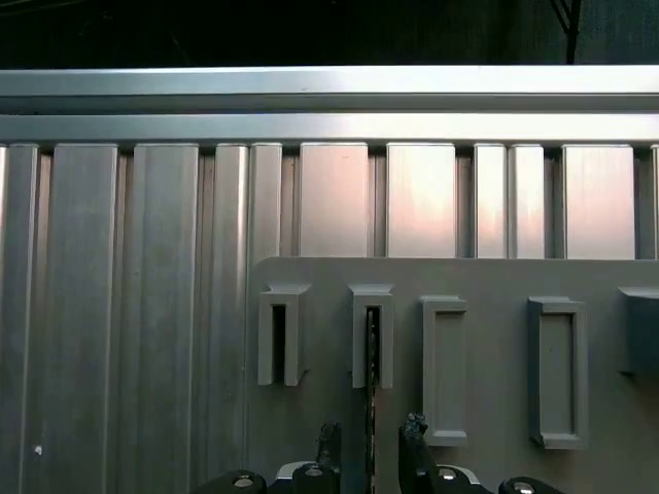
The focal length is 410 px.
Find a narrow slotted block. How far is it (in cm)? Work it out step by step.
Pixel: (557, 318)
Opposite edges: (558, 297), (558, 448)
Span in the image = 448 - 297 = 151 px
Physical span ~ 6.0 cm
Distance = focal length * physical span / span in the image = 410 * 6.0 / 151 = 16.3 cm
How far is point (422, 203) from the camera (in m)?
0.184
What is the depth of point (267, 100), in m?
0.188
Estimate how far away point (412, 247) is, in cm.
18.3
